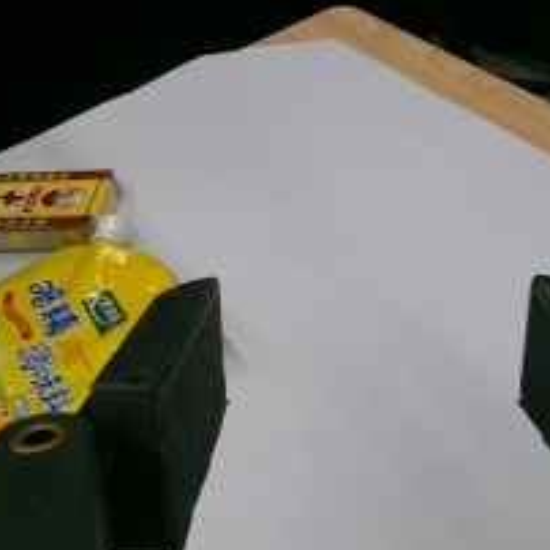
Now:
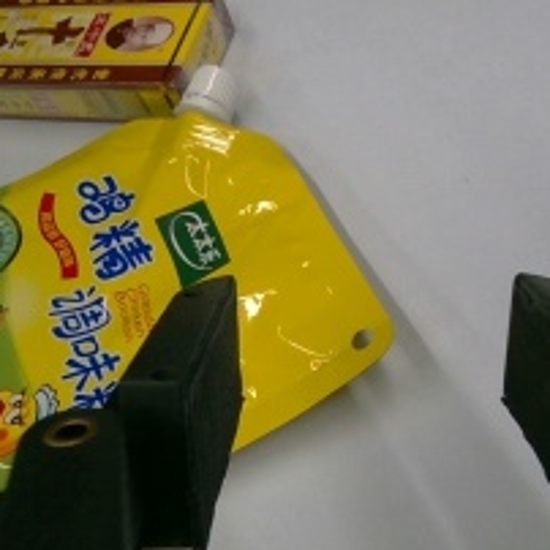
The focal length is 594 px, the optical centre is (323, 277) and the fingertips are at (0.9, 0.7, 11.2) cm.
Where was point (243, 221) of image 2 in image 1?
[135, 298]
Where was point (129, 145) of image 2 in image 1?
[59, 262]
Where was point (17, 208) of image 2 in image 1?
out of view
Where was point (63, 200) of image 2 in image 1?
[19, 295]
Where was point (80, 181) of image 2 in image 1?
[29, 284]
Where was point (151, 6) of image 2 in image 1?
[70, 182]
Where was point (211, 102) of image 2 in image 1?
[111, 235]
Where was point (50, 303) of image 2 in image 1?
[16, 352]
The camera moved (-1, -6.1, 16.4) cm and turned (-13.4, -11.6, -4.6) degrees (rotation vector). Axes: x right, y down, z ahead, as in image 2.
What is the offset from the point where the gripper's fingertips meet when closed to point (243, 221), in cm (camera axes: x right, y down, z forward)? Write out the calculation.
Same point in image 1: (135, 298)
Lens distortion: small
Without the rotation = (135, 298) rotated by (13.4, 11.6, 4.6) degrees = (263, 149)
Disparity in y = 149 - 221 = -72 px
Pixels from centre = 149 - 277 = -128 px
Depth = (focal length · move down - pixels from centre · move ahead) / disparity = (594 · (-6.1) - (-128) · 16.4) / (-72) = (-3623.4 - (-2099.2)) / (-72) = -1524.2 / (-72) = 21.2 cm
Right of the camera = (x - centre x) · depth / focal length = (243 - 323) · 21.2 / 594 = -2.9 cm
Down from the camera = (y - centre y) · depth / focal length = (221 - 277) · 21.2 / 594 = -2.0 cm
Offset = (right, down, depth) - fingertips = (-2.9, -2.0, 21.2) - (0.9, 0.7, 11.2) = (-3.8, -2.7, 10.0) cm
Between the fingers? no
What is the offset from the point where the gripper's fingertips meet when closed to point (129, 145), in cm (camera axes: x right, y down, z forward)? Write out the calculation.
Same point in image 1: (59, 262)
Lens distortion: small
Without the rotation = (59, 262) rotated by (13.4, 11.6, 4.6) degrees = (194, 109)
Disparity in x = 194 - 129 = 65 px
Pixels from centre = 194 - 323 = -129 px
Depth = (focal length · move right - pixels from centre · move ahead) / disparity = (594 · (-1) - (-129) · 16.4) / 65 = (-594 - (-2115.6)) / 65 = 1521.6 / 65 = 23.4 cm
Right of the camera = (x - centre x) · depth / focal length = (129 - 323) · 23.4 / 594 = -7.6 cm
Down from the camera = (y - centre y) · depth / focal length = (145 - 277) · 23.4 / 594 = -5.2 cm
Offset = (right, down, depth) - fingertips = (-7.6, -5.2, 23.4) - (0.9, 0.7, 11.2) = (-8.5, -5.9, 12.2) cm
Between the fingers? no
